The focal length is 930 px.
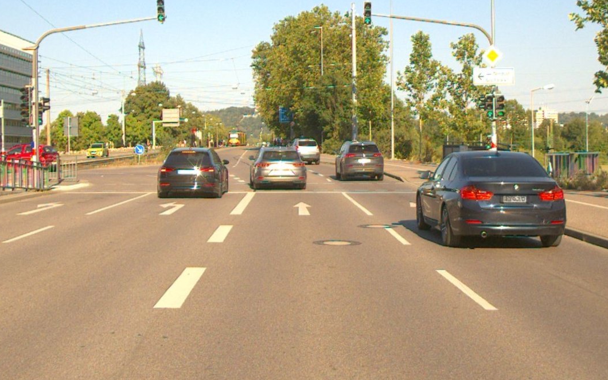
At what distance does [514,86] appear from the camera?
3464 centimetres

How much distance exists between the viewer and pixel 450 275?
36.0 ft

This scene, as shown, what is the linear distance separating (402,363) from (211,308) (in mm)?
2636

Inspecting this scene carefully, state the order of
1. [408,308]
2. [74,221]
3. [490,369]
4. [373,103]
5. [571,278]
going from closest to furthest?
[490,369] → [408,308] → [571,278] → [74,221] → [373,103]

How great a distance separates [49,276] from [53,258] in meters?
1.91

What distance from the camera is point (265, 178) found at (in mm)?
31058

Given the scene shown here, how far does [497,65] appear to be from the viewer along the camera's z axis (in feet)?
114

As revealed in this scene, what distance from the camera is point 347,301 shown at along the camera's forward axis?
9.27m

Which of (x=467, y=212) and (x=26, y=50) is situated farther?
(x=26, y=50)

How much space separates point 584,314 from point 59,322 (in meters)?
4.74

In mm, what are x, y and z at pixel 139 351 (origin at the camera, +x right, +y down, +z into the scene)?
(-1227, 1145, 7026)

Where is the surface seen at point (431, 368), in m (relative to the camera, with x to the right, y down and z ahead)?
(0.90, 1.19, 6.55)

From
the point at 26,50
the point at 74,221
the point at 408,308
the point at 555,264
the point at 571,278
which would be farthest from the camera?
the point at 26,50

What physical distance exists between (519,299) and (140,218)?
11.7 m

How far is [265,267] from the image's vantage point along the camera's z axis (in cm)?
1192

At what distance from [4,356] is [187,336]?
144cm

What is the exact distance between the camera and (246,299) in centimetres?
946

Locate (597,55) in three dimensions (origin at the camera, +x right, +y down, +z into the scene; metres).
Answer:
(9.13, -3.97, 28.34)

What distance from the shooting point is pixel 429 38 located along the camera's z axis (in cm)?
6217

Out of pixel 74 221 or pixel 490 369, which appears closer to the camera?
pixel 490 369

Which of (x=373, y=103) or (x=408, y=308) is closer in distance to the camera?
(x=408, y=308)

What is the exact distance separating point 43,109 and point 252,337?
28.7 m

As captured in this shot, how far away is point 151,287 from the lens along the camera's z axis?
10249 millimetres
